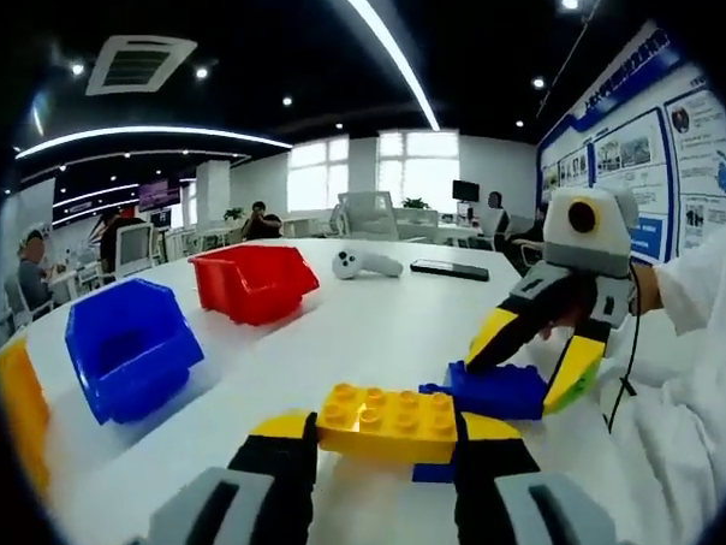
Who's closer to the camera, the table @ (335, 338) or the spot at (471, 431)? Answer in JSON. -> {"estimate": "spot at (471, 431)"}
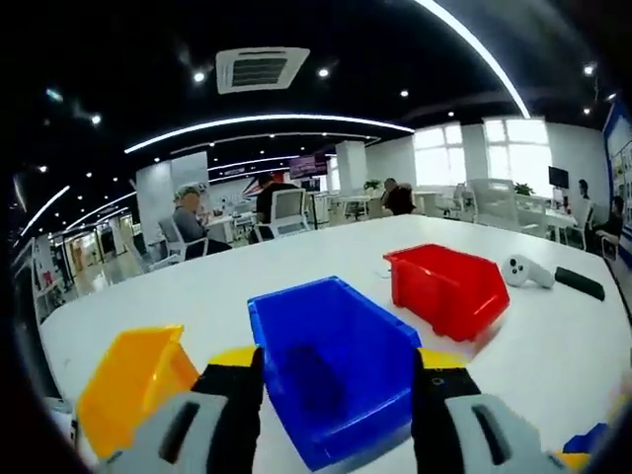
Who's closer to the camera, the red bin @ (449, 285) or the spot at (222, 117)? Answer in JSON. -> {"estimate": "red bin @ (449, 285)"}
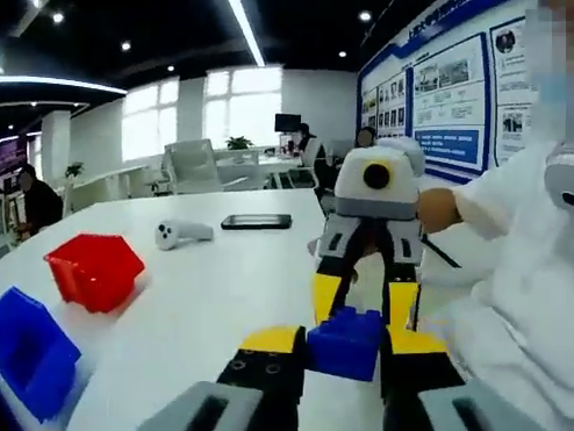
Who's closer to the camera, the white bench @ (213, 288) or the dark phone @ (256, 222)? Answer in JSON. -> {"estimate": "white bench"}
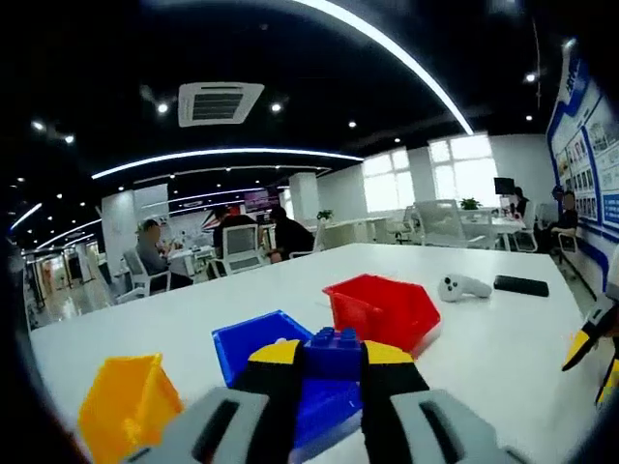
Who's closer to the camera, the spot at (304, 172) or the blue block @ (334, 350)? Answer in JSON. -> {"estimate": "blue block @ (334, 350)"}
